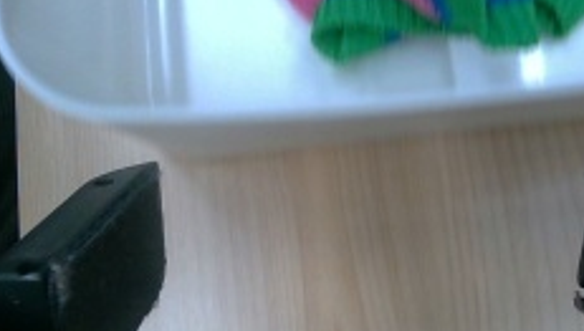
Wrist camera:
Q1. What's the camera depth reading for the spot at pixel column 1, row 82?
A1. Around 27.1 cm

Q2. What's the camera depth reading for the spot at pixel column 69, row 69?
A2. Around 17.9 cm

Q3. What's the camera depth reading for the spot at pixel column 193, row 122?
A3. Around 14.9 cm

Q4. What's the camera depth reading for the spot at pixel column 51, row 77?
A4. Around 16.1 cm

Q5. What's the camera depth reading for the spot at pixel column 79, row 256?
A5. Around 7.0 cm

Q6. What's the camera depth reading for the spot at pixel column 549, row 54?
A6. Around 22.9 cm

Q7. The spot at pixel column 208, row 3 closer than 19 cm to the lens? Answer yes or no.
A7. No

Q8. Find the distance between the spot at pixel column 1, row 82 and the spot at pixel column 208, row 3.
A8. Around 11.1 cm

